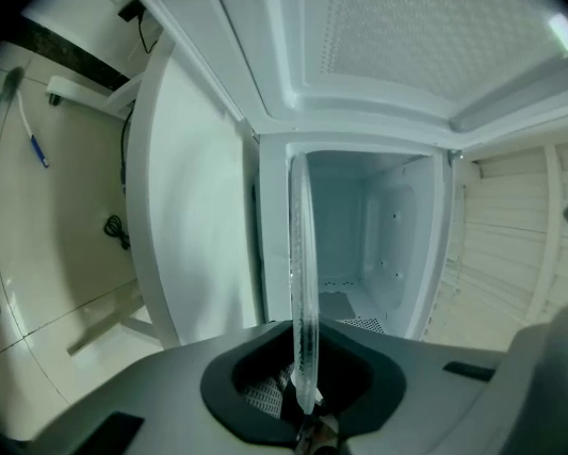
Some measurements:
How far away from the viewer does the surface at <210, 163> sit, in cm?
Around 10.9 centimeters.
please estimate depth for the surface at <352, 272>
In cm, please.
41.8 centimeters from the camera.
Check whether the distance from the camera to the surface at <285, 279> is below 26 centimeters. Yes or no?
Yes.
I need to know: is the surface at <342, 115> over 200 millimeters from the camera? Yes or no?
No.
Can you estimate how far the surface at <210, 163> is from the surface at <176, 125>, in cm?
Estimated: 3.8 centimeters.
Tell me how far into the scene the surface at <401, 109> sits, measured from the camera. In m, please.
The depth is 0.099 meters.
